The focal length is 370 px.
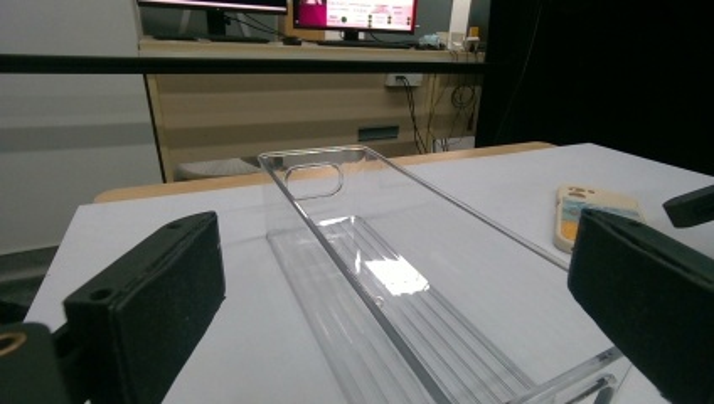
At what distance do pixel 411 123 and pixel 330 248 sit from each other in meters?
1.657

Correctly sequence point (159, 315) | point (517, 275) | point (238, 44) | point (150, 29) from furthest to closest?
point (150, 29) > point (238, 44) > point (517, 275) > point (159, 315)

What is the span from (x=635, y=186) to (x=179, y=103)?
1.343 metres

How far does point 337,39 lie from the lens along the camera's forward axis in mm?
1884

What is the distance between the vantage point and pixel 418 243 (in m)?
0.282

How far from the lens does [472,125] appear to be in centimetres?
190.9

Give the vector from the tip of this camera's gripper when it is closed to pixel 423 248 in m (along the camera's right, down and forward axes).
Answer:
(0.040, 0.028, 0.164)

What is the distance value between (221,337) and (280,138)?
136.9 centimetres

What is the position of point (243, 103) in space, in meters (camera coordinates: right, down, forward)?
(-0.440, -0.378, 1.403)

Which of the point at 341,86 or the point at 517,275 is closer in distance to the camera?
the point at 517,275

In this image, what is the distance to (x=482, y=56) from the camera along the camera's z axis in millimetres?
1751

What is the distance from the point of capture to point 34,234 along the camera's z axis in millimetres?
1218

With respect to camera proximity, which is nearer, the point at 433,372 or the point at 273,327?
the point at 433,372

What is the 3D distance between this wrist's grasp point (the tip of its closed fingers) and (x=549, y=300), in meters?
0.123

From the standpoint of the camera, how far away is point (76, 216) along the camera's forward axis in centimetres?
35.0

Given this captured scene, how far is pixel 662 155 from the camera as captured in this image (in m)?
1.135

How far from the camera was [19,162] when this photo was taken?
1128 mm

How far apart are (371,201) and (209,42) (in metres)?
1.249

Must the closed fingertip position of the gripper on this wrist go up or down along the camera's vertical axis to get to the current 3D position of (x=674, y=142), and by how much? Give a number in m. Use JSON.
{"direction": "up", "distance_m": 0.188}

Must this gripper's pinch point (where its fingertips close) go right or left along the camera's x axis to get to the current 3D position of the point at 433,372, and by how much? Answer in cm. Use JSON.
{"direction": "right", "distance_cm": 3.2}

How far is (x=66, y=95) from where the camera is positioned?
3.691 ft

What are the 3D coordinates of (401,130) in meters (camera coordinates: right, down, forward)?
(0.209, -0.341, 1.752)

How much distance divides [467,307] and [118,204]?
0.356m

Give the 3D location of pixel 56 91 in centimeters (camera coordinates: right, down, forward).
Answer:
(-92.5, -33.8, 111.2)

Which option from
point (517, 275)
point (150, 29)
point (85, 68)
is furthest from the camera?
point (150, 29)

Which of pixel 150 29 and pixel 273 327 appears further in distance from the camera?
pixel 150 29

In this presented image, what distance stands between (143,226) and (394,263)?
0.780ft
